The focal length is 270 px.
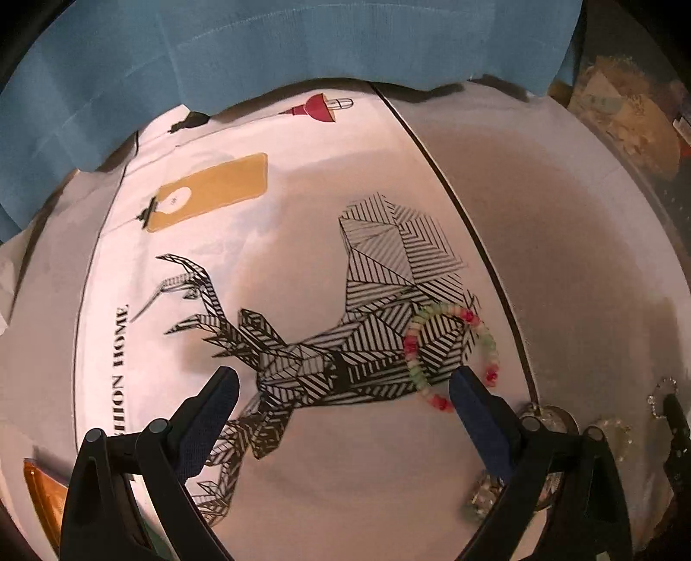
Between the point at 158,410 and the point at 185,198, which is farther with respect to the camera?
the point at 185,198

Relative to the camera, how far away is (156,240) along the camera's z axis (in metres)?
0.168

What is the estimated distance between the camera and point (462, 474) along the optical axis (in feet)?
0.320

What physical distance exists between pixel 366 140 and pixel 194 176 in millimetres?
155

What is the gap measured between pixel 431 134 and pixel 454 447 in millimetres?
235

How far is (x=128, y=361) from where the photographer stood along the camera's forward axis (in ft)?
0.425

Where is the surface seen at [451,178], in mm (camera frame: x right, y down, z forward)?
(80, -85, 173)

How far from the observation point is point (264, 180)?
7.15 inches

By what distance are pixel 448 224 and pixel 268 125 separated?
0.196 meters

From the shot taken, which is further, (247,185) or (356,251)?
(247,185)

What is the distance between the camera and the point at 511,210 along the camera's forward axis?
15.9 cm

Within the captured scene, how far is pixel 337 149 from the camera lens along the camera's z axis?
7.53 inches

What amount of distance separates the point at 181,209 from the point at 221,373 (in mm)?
151

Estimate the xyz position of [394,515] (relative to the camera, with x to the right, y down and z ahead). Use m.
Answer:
(0.024, 0.106, 0.092)

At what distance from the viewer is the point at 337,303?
139 millimetres

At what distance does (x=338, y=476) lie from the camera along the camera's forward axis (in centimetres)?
10.3

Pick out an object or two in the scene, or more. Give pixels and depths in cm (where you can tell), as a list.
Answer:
- blue curtain (258, 52)
- deer-print cloth (302, 345): 13.0 cm
